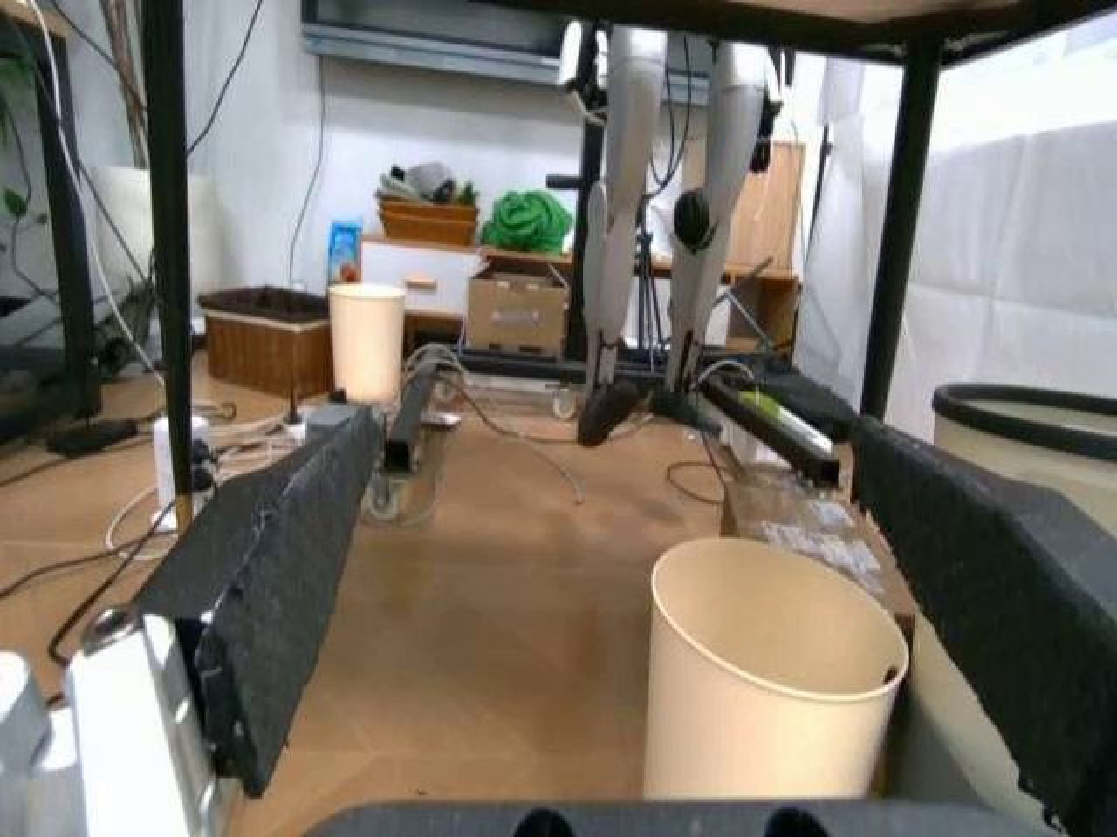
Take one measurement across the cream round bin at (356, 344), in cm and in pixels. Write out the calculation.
Physical size ≈ 21.5 cm
Opposite edges: (332, 344), (400, 344)
Size in the image = 400 - 332 = 68 px
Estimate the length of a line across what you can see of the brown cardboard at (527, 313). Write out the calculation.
Physical size ≈ 36.0 cm
Opposite edges: (469, 307), (564, 317)
Size in the image = √((564 - 469)² + (317 - 307)²) = 96 px
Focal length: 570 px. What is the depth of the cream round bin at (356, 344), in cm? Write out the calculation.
Distance from the camera = focal length × physical size / size in the image = 570 × 21.5 / 68 = 180.2 cm
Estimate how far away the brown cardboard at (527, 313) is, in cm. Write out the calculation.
Distance from the camera = focal length × physical size / size in the image = 570 × 36.0 / 96 = 213.8 cm
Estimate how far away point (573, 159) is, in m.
2.550
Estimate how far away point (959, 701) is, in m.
0.412
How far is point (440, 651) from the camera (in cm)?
88.5
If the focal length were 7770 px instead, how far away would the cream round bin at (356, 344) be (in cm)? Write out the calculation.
Distance from the camera = focal length × physical size / size in the image = 7770 × 21.5 / 68 = 2456.7 cm
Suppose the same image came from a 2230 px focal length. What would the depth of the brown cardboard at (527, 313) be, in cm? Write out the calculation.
Distance from the camera = focal length × physical size / size in the image = 2230 × 36.0 / 96 = 836.2 cm
